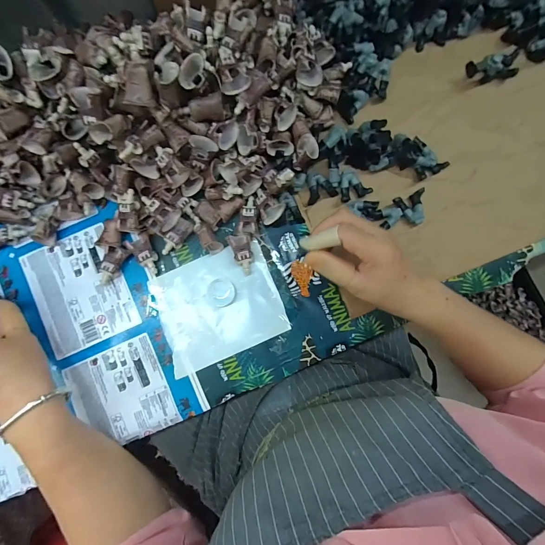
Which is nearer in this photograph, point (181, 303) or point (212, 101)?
point (212, 101)

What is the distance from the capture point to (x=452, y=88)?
388 mm

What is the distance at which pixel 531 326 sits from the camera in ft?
3.054

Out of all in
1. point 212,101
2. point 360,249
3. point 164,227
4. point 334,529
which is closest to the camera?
point 334,529

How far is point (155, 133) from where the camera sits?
0.317 metres

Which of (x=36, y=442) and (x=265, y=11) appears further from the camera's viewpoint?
(x=265, y=11)

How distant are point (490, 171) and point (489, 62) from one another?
12.4cm

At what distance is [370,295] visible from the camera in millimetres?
290

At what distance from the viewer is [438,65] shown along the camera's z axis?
0.388 metres

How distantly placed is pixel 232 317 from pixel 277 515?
0.193 metres

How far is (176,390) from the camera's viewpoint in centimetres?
35.5

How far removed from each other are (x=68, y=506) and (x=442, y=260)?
46.5 cm

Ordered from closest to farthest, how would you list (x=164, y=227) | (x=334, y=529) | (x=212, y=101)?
1. (x=334, y=529)
2. (x=212, y=101)
3. (x=164, y=227)

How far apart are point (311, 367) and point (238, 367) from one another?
4.83 inches

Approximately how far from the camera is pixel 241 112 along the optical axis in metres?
0.330

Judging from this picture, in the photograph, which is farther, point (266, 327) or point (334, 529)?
point (266, 327)

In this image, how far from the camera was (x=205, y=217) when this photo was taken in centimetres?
35.8

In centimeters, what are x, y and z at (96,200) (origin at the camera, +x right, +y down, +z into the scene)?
(-21.3, -8.7, 36.7)

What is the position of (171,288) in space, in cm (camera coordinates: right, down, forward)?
(-12.2, 2.0, 36.5)

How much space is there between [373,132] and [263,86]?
141mm

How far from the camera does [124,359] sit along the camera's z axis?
1.170 feet

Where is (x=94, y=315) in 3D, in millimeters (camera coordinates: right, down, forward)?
(-212, 51, 362)

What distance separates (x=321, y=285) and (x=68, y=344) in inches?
12.20
